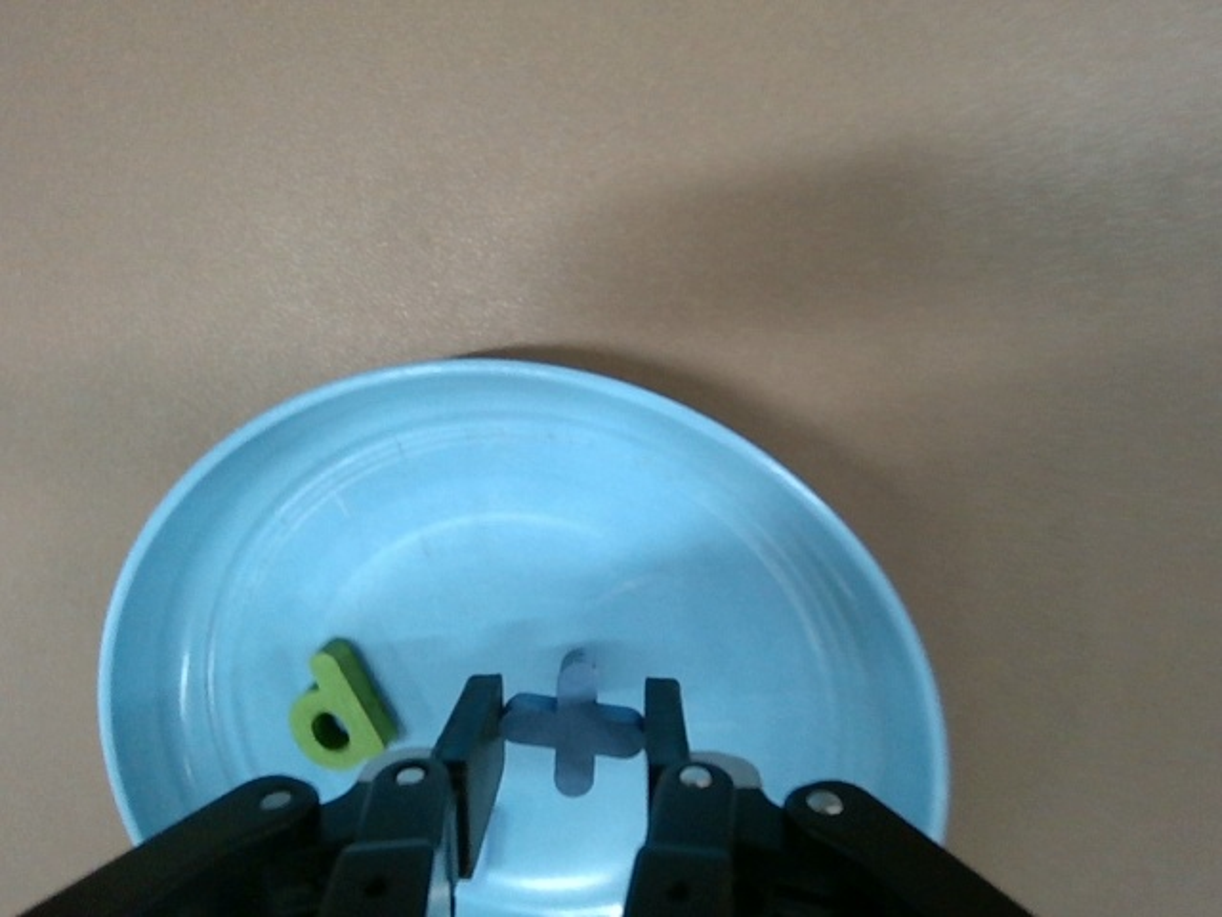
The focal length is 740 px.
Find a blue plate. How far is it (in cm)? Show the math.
Pixel: (464, 516)
Opposite edges: (113, 600), (896, 598)
Apparent span = √((896 − 113)² + (600 − 598)²) = 783 px
Physical span ≈ 17.4 cm
Depth = focal length × physical span / apparent span = 740 × 17.4 / 783 = 16.4 cm
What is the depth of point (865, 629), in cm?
16.2
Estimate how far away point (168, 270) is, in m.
0.177
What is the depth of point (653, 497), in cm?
17.2
